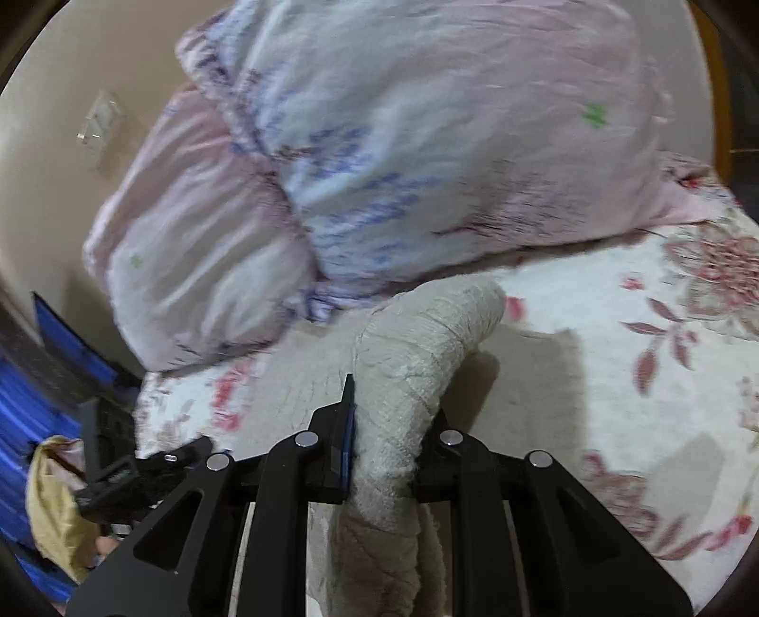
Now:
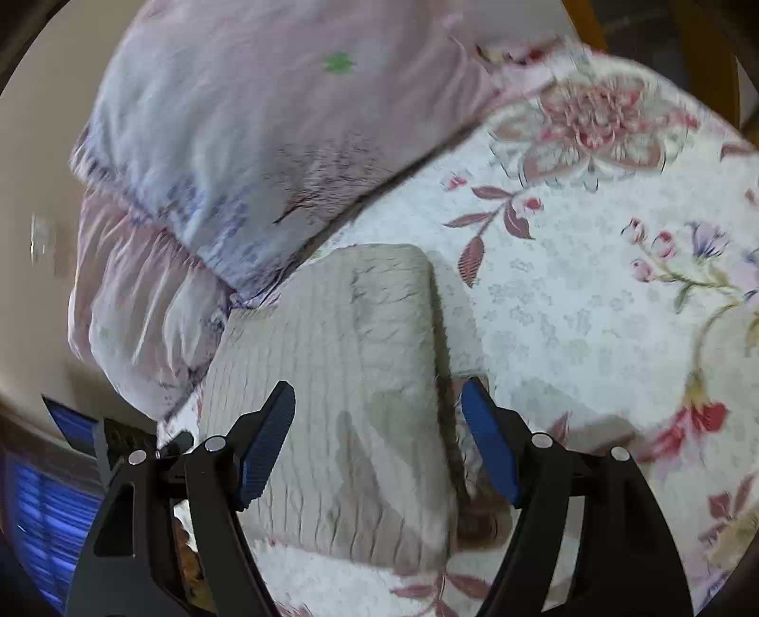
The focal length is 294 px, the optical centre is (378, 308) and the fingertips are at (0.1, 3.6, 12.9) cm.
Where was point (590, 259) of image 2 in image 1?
[720, 401]
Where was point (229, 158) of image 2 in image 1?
[432, 135]
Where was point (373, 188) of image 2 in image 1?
[545, 245]
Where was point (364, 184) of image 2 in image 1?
[544, 239]
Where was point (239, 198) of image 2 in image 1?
[414, 187]
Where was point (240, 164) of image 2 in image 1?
[444, 150]
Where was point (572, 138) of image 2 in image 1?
[720, 286]
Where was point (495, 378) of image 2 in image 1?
[649, 482]
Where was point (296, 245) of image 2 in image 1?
[436, 265]
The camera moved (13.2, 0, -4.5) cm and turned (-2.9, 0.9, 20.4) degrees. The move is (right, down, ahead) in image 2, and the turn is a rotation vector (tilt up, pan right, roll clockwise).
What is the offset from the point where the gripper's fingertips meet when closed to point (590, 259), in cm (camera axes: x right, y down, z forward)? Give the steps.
Same point in image 1: (720, 401)
Lens distortion: too large to triangulate
Depth: about 13.5 cm
Right of the camera: about 12.2 cm
Down from the camera: about -2.8 cm
From the fingertips = (right, down, depth) - fingertips = (12.2, -2.8, 13.5) - (0.1, 3.6, 12.9) = (12.1, -6.4, 0.6) cm
Would closing now pinch that exact spot? no
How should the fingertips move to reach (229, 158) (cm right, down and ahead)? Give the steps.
Same point in image 1: (432, 135)
Lens distortion: too large to triangulate
Depth: about 22.9 cm
Right of the camera: about -14.4 cm
Down from the camera: about -14.5 cm
From the fingertips = (right, down, depth) - fingertips = (-14.4, -14.5, 22.9) - (0.1, 3.6, 12.9) = (-14.5, -18.1, 10.0) cm
Would closing now pinch that exact spot? no
